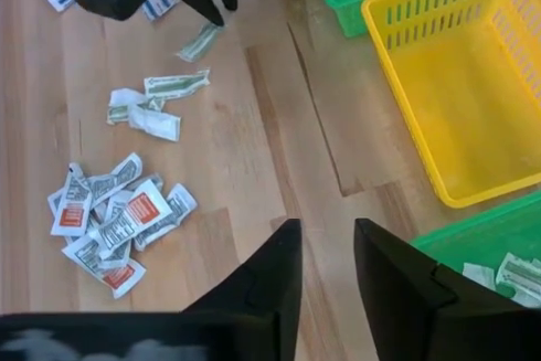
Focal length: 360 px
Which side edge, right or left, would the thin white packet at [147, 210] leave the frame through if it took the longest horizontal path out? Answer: right
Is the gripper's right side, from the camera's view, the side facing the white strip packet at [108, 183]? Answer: no
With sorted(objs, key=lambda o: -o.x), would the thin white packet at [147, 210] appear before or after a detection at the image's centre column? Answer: after
